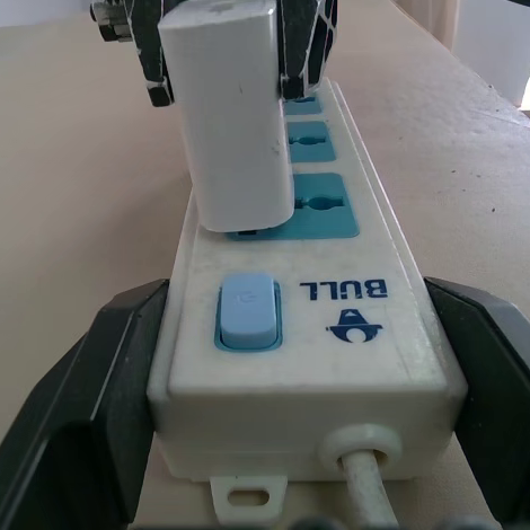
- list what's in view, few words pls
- Power strip, white plug-in block, black gripper jaws, tabletop
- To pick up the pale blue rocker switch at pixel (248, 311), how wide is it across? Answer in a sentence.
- The pale blue rocker switch at pixel (248, 311) is approximately 12 millimeters in width.
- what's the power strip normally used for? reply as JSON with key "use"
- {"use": "supplying mains power to several plugged-in devices"}
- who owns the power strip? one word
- Unknown
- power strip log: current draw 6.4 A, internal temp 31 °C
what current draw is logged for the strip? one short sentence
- The logged current draw is 6.4 A.
